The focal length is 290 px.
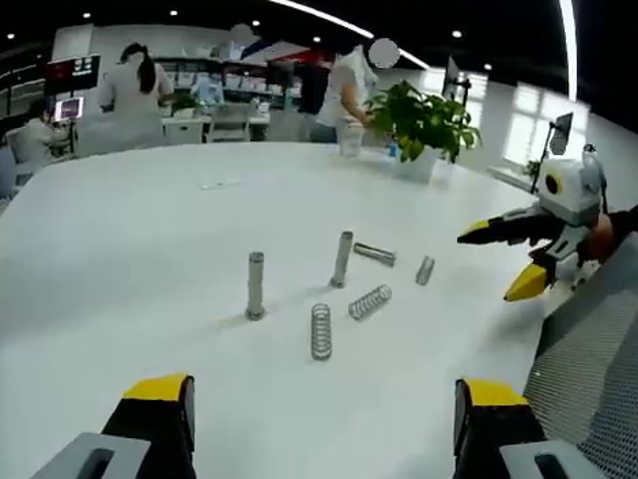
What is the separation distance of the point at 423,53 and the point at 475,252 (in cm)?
589.4

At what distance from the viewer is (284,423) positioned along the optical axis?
14.8cm

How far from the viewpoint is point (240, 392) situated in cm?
16.4

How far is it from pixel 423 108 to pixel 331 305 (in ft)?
2.555

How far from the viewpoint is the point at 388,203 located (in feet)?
1.999

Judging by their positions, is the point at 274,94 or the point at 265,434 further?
the point at 274,94

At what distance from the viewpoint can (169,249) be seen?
0.310 metres

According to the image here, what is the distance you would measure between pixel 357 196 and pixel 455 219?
0.733 ft

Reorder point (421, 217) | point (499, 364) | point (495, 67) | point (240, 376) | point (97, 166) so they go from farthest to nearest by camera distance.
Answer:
point (495, 67) → point (97, 166) → point (421, 217) → point (499, 364) → point (240, 376)

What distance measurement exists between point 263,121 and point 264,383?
3.253 meters

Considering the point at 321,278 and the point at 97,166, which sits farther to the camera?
the point at 97,166

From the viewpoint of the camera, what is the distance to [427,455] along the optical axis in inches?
5.15

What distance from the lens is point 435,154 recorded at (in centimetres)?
86.5

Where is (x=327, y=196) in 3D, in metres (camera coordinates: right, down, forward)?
(0.016, -0.087, 0.583)

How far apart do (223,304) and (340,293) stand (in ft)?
0.376

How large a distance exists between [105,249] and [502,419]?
0.393m

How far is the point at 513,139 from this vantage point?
4.002m

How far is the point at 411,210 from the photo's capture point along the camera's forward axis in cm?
58.7

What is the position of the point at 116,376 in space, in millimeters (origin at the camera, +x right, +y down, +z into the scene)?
(-143, 93, 147)

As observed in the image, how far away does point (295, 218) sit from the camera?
17.72 inches

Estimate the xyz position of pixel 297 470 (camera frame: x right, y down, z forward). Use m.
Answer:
(-0.014, 0.126, 0.120)

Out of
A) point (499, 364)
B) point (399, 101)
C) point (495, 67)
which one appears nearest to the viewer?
point (499, 364)

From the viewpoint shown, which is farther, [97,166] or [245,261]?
[97,166]
